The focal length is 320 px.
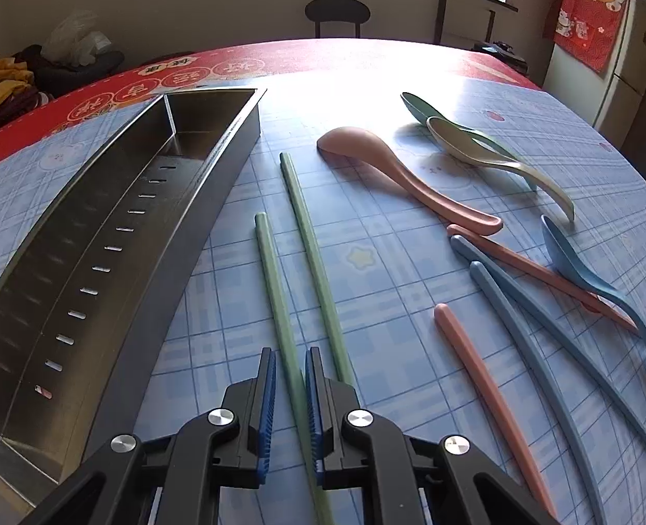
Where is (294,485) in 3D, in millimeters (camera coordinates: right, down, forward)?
(-8, 83, 98)

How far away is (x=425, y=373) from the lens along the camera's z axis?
5.11 inches

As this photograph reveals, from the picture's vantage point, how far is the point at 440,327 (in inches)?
5.66

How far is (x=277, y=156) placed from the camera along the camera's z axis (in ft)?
0.731

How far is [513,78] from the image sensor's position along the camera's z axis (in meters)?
0.468

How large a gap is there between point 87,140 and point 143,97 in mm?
102

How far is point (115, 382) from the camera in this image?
8.5 centimetres

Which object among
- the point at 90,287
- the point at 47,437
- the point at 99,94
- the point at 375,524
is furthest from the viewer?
the point at 99,94

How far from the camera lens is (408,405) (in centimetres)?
12.0

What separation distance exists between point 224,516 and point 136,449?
6.1 centimetres

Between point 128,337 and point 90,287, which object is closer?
point 128,337

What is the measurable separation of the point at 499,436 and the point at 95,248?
241mm

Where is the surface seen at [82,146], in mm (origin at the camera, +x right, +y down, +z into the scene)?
(-242, -124, 243)

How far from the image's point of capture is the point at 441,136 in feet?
0.754

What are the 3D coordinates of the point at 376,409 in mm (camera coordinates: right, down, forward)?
(23, 59, 119)

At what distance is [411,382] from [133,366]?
0.113 meters

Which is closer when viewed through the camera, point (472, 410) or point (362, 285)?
point (472, 410)

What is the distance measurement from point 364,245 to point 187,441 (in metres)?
0.134

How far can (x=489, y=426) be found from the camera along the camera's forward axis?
0.114m

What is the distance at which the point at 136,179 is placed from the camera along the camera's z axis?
7.97 inches

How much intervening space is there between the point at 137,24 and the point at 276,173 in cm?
116.1

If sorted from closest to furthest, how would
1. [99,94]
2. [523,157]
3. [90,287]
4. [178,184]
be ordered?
1. [90,287]
2. [178,184]
3. [523,157]
4. [99,94]
